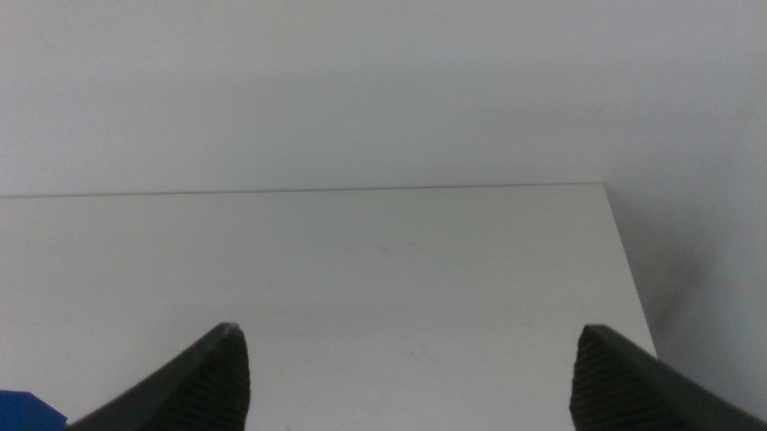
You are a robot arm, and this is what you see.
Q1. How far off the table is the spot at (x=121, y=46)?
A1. Its height is 20.2 cm.

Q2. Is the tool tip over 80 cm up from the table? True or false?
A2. false

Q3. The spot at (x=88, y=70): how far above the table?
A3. It's 17.6 cm up.

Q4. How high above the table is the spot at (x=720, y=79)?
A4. Its height is 13.8 cm.

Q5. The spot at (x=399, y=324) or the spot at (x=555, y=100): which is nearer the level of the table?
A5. It's the spot at (x=399, y=324).

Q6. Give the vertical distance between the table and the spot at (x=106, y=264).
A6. Its height is 0.0 cm.

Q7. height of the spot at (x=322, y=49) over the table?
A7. It's 19.0 cm up.

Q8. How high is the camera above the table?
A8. The camera is at 48.9 cm.

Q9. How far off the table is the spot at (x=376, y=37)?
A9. Its height is 20.0 cm.

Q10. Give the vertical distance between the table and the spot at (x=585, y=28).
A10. It's 19.9 cm up.

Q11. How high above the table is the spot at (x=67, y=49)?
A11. It's 20.1 cm up.

